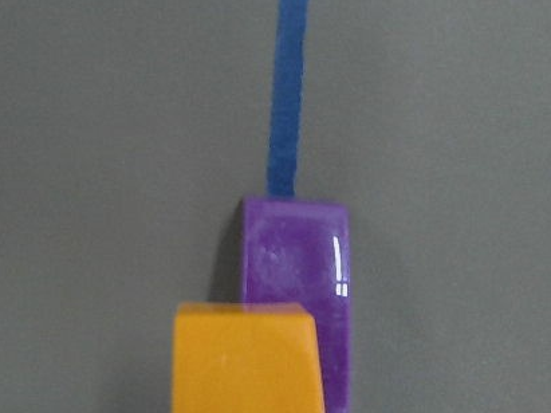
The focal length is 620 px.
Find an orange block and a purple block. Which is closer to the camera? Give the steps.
Orange block: pixel (247, 401), depth ≈ 13.8 cm
Purple block: pixel (294, 240), depth ≈ 18.4 cm
Depths: 13.8 < 18.4
Answer: orange block
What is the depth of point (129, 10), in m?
0.211
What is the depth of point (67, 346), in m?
0.214
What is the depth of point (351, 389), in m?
0.208
